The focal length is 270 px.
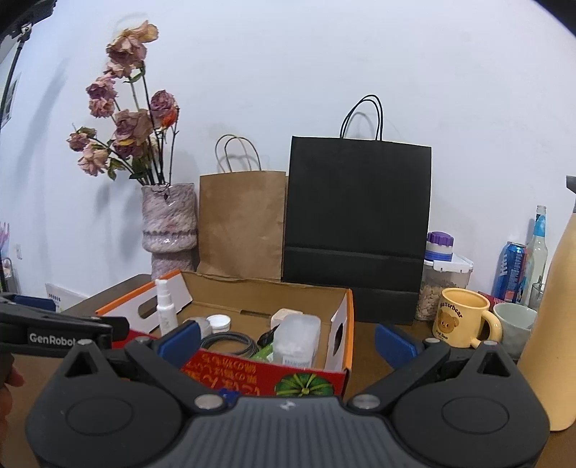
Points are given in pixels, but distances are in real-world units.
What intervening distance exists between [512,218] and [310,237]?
1.655 feet

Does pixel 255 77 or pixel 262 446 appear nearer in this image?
pixel 262 446

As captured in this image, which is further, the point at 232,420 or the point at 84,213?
the point at 84,213

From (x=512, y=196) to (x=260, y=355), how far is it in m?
0.650

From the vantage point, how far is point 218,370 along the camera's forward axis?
258 mm

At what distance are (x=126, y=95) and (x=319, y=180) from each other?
68.1 cm

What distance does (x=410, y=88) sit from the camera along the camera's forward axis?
46.0cm

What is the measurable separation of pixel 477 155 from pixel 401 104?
0.209 metres

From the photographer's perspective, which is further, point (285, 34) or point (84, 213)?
point (84, 213)

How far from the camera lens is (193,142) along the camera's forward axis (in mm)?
592

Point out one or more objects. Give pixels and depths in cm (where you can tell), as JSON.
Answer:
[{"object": "coiled black cable", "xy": [228, 342]}, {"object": "grey cup", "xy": [514, 329]}, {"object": "clear plastic container", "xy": [297, 340]}, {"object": "tall tan bottle", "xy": [554, 324]}, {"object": "yellow bear mug", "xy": [462, 318], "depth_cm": 36.1}, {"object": "white spray bottle", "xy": [165, 309], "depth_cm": 35.6}]

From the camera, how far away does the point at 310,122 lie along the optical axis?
20.76 inches

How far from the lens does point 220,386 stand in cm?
26.5

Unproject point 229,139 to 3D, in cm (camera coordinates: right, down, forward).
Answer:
(-13.1, -26.7, 54.1)

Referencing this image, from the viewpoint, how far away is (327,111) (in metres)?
0.514

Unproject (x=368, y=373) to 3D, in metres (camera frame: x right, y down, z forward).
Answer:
(0.107, 0.155, 0.331)

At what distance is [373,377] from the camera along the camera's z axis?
1.061 feet

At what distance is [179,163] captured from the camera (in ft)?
2.007
